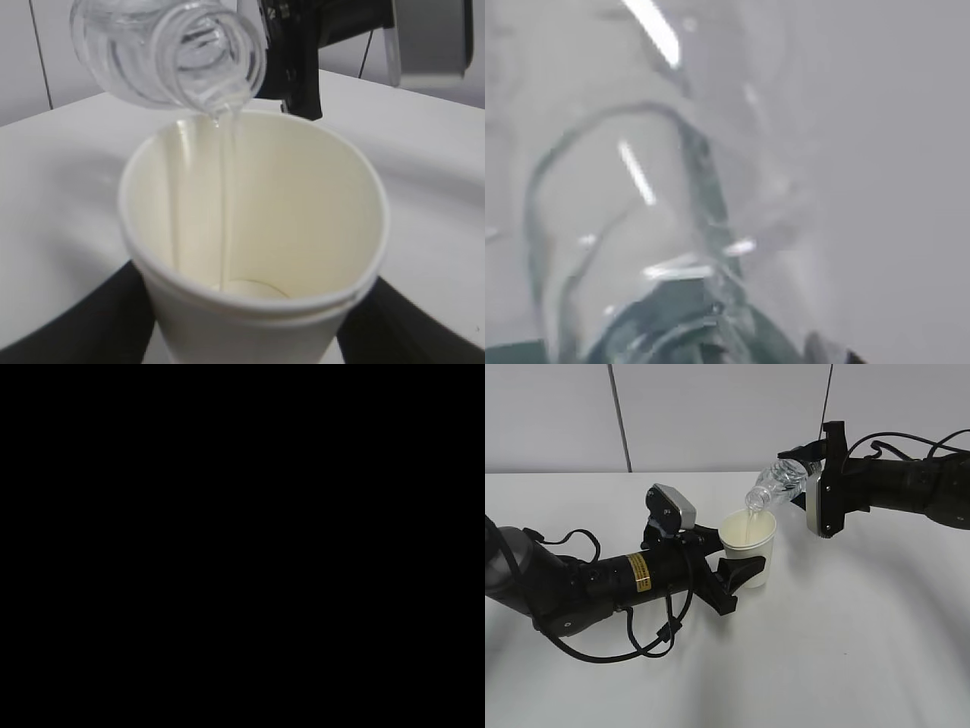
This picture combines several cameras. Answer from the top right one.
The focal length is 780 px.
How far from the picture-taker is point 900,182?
14.35 inches

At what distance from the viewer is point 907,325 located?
349mm

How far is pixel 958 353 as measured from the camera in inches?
13.46

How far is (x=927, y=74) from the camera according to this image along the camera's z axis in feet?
1.20

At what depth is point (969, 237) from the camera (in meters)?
0.36

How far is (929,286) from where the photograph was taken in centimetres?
35.4

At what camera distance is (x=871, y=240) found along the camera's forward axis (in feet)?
1.19

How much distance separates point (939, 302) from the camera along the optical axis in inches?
13.81

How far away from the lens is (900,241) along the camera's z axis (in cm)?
36.2
